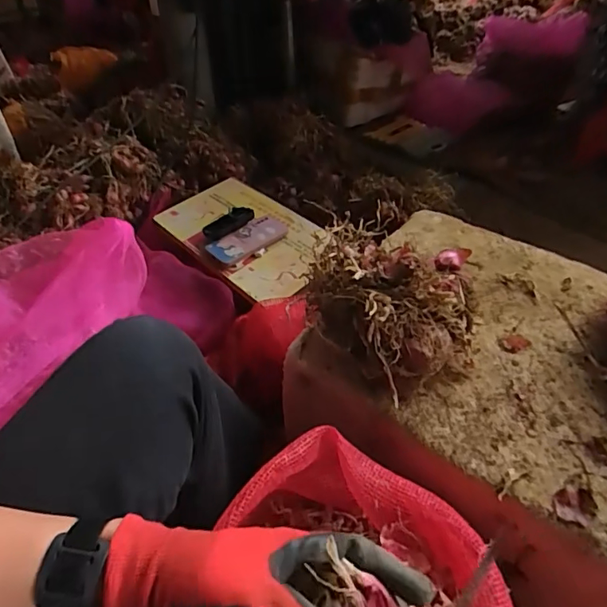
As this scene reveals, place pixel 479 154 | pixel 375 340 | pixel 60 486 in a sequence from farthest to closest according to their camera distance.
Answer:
1. pixel 479 154
2. pixel 375 340
3. pixel 60 486

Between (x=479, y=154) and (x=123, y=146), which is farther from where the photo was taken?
(x=479, y=154)

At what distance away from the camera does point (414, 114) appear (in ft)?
6.059

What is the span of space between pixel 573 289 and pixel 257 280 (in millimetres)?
510

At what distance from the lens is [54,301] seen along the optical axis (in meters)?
0.432

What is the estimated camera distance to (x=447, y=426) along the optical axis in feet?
1.824

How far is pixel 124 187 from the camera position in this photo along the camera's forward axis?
1.082 meters

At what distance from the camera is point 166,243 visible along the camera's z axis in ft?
3.320

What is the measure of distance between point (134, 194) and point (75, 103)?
37.59 inches

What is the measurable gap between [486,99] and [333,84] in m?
0.622

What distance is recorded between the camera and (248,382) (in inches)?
32.89

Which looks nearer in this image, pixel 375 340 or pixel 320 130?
pixel 375 340

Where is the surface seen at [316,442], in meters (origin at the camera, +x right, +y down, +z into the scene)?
(0.011, 0.135, 0.484)

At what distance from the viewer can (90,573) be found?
276mm

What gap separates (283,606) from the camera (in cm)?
26.3

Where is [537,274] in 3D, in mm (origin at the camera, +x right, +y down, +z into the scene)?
(338, -46, 714)

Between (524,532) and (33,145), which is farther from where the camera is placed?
(33,145)

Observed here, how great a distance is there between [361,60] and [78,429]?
5.057ft

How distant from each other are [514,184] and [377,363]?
121.9 centimetres

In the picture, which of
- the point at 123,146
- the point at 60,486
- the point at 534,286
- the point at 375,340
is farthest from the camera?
the point at 123,146

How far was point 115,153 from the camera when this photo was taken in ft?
3.480

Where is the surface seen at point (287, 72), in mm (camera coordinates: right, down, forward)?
(-57, -830, 1623)

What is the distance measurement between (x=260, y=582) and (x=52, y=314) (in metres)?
0.303
